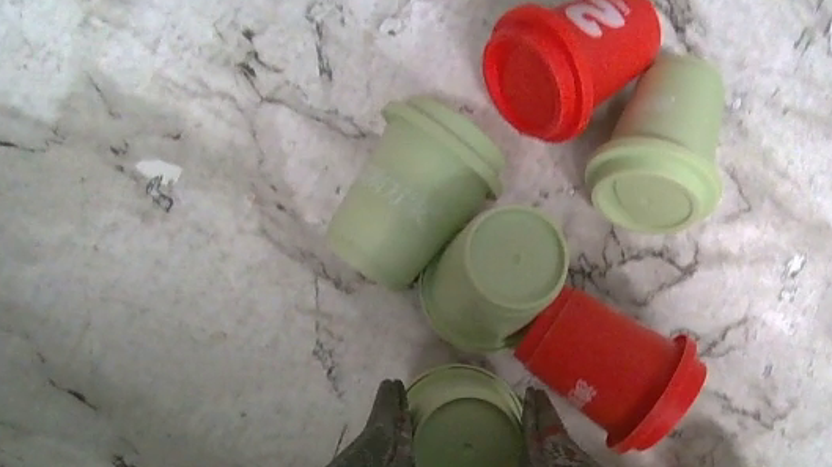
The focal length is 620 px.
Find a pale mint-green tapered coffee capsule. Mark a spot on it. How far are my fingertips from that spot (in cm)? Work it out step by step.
Where the fingertips would meet: at (459, 398), depth ≈ 15.0 cm
Pale mint-green tapered coffee capsule: at (431, 172), depth ≈ 14.2 cm
Forward = object depth - fingertip depth = 14.2 - 15.0 = -0.8 cm
Right of the fingertips ≈ -0.6 cm
Down from the fingertips ≈ -5.3 cm
Total distance = √(forward² + right² + down²) = √((-0.8)² + (-0.6)² + (-5.3)²) = 5.4 cm
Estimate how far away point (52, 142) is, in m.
0.16
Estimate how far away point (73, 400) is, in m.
0.15
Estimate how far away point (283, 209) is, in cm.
16.7
